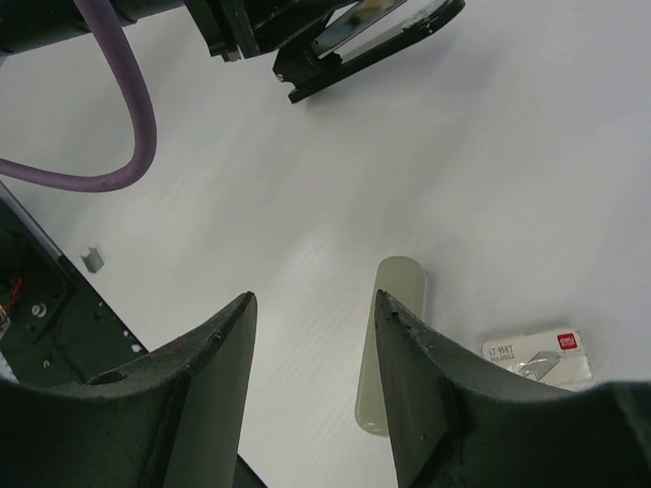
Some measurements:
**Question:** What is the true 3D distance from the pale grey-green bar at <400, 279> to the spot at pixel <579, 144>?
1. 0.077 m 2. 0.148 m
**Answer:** 2

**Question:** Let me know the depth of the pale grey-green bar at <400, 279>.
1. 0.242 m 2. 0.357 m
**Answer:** 1

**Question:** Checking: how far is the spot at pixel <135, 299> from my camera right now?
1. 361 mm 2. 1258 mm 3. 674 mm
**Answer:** 1

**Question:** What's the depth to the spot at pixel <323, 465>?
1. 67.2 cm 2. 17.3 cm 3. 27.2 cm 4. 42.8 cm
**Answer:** 3

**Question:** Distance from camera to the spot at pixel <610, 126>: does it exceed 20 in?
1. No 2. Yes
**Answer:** 1

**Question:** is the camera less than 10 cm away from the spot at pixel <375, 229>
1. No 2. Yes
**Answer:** 1

